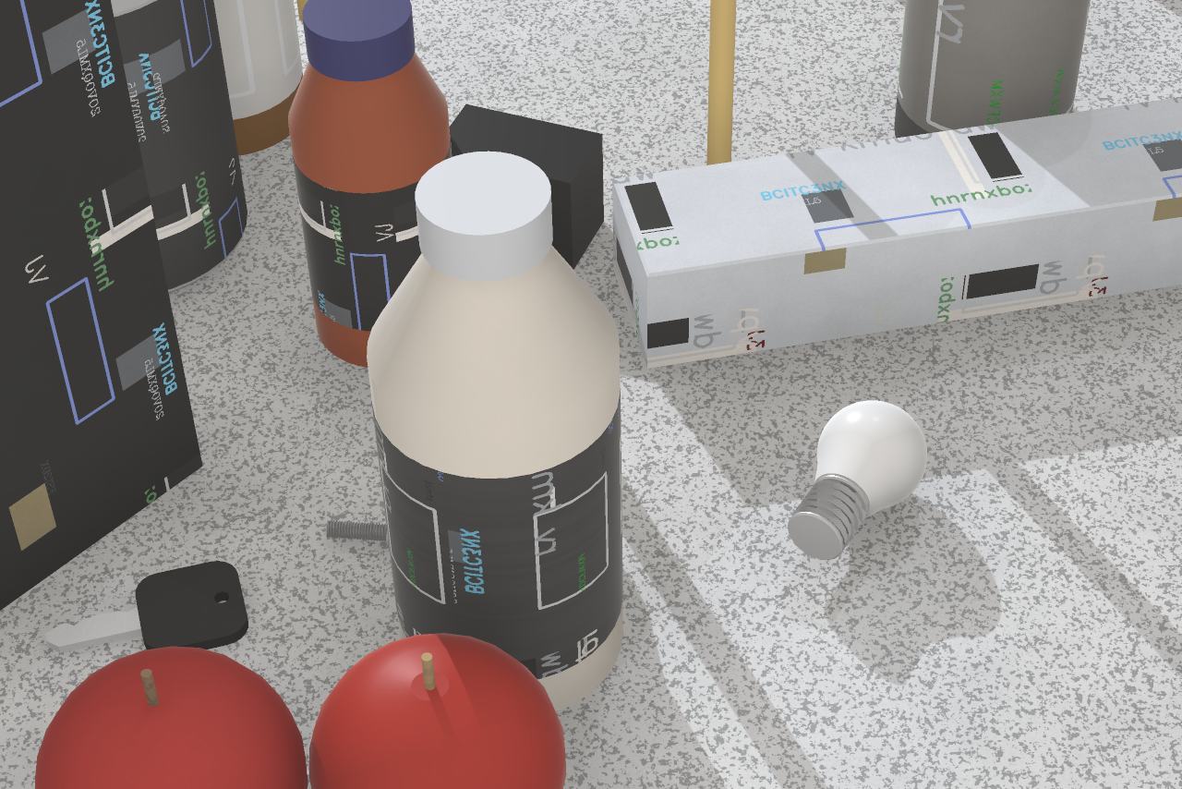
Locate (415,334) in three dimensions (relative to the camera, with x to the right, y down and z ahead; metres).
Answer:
(-0.040, -0.013, 0.490)

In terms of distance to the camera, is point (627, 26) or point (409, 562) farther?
point (627, 26)

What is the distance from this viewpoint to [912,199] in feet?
2.14

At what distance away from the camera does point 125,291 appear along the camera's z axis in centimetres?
56.9

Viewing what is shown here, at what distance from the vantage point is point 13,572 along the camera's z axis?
0.58 metres

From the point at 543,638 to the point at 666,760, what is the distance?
1.77 inches

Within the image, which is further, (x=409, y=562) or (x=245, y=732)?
(x=409, y=562)

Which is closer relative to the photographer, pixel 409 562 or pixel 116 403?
pixel 409 562

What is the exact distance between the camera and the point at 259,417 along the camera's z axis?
642mm

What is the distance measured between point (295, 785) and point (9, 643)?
0.12 meters

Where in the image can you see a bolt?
[356,530]

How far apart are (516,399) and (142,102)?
0.20m

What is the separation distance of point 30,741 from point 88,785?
0.08 metres

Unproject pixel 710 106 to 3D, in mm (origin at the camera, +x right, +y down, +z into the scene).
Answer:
(39, -93, 707)

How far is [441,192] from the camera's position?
47.9 centimetres

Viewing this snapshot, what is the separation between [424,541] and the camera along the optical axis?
52.1cm

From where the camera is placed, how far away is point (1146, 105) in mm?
685

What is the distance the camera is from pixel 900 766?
0.55 meters
